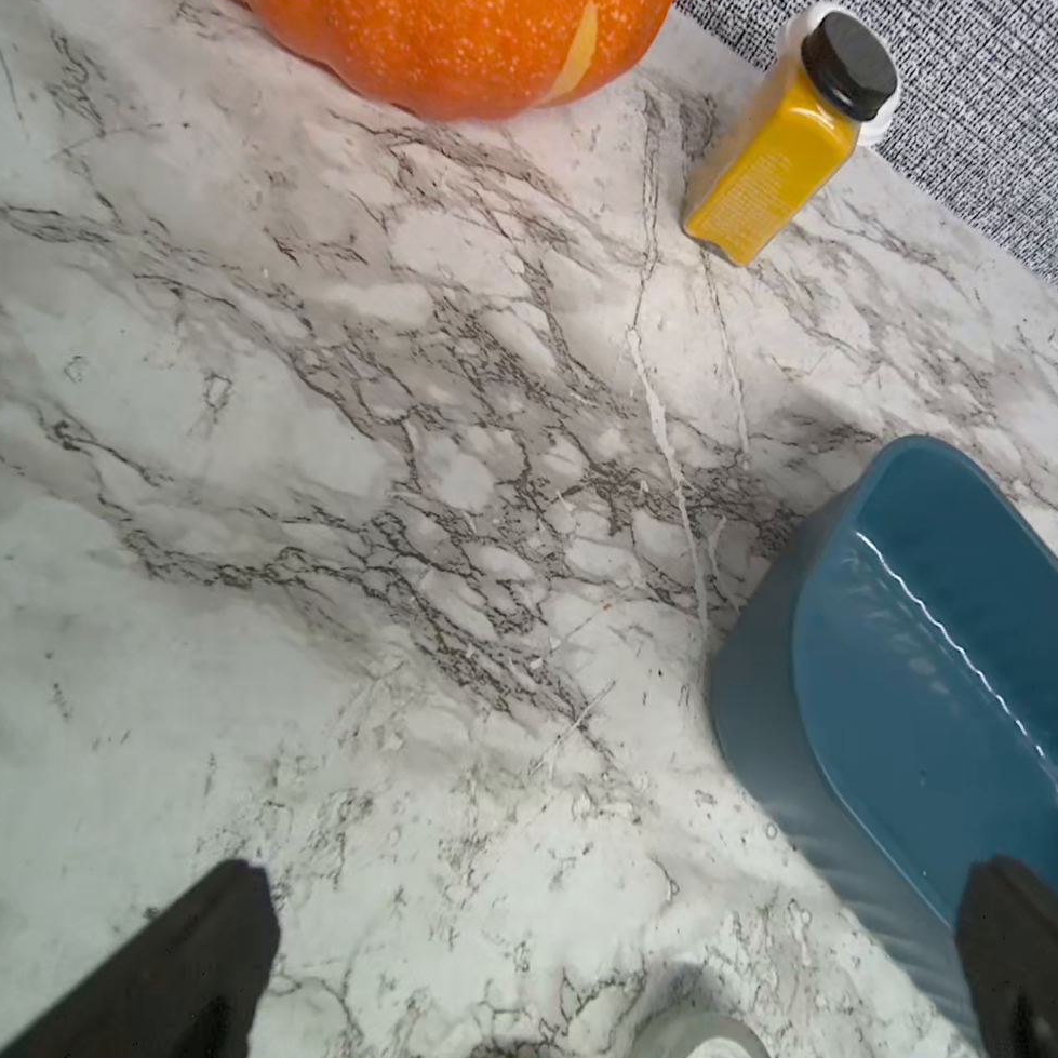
width of the yellow bottle at (830, 83), in inches?
Answer:
1.9
Which is nearer in depth, the yellow bottle at (830, 83) or the greyish tape roll at (693, 1039)?
Answer:
greyish tape roll
Now find how far the yellow bottle at (830, 83) is from the greyish tape roll at (693, 1039). (in inches)
Answer:
12.7
